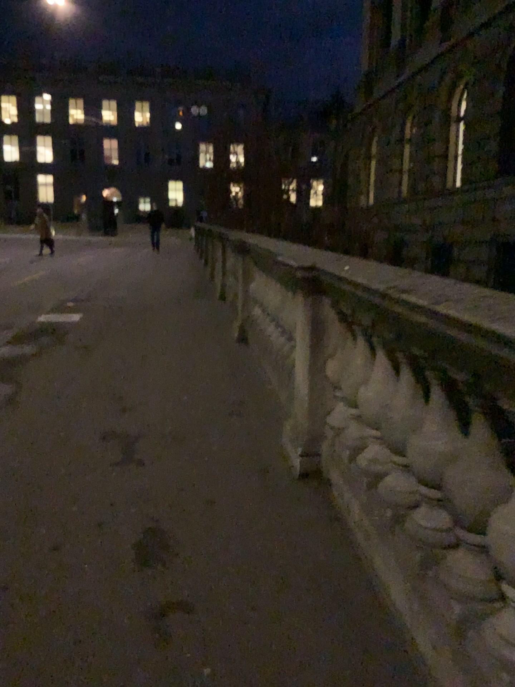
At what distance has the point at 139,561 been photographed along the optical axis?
2.16m

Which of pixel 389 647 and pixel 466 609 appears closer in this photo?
pixel 466 609

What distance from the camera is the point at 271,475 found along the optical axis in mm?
2855

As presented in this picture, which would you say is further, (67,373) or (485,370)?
(67,373)

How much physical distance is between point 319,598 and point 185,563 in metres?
0.52

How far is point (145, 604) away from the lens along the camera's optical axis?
192cm

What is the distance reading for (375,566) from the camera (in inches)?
78.7

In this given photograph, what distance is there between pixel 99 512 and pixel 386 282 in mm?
1588

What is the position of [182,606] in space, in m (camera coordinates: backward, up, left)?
(-1.90, -0.90, 0.25)

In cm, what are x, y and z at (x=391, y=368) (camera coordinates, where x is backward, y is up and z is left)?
(-220, -12, -52)

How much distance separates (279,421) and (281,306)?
133 centimetres

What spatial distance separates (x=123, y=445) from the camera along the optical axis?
10.6 feet

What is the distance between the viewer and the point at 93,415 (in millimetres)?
3691

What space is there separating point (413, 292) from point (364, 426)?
978mm

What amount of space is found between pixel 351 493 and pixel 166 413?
169 centimetres

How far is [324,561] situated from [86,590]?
2.81ft

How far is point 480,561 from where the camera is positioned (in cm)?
153

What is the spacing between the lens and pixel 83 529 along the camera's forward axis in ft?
7.82

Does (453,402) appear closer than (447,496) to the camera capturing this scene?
No

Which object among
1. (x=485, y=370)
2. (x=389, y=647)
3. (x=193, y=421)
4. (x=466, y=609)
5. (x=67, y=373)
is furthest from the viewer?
(x=67, y=373)

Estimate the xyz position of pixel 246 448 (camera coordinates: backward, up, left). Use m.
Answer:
(-3.20, -0.62, 0.05)

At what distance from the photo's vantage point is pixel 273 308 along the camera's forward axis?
4812mm

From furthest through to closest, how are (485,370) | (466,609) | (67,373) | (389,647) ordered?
(67,373), (389,647), (466,609), (485,370)
